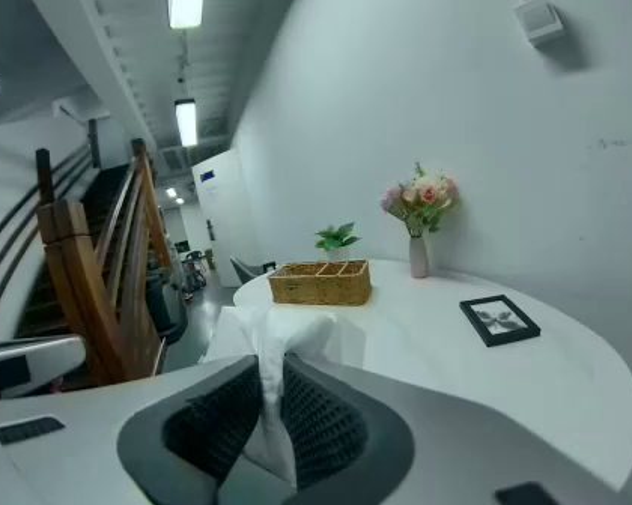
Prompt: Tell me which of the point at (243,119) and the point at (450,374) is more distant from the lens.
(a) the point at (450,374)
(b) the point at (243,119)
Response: b

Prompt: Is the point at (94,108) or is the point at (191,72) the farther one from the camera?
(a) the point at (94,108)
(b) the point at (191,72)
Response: a

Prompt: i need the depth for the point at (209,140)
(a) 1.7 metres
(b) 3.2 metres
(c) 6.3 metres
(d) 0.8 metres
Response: b

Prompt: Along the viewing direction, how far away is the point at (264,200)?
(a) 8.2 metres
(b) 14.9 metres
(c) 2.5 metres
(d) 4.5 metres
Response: c

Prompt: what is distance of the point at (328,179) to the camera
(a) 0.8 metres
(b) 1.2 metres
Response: b

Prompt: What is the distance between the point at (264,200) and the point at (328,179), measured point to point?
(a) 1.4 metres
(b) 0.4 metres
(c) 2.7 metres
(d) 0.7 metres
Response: a

